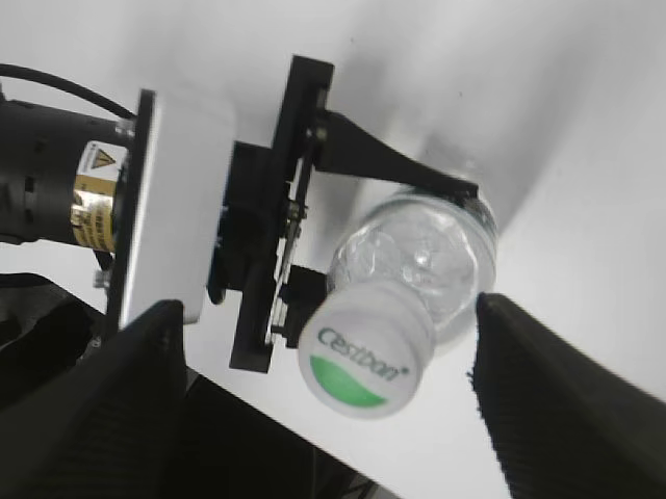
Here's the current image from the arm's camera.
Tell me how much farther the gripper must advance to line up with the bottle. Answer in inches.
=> 2.2 in
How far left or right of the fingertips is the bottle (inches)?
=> right: 1.1 in
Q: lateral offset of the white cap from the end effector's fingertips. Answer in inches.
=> right: 0.3 in
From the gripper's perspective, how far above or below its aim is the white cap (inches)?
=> down: 0.1 in
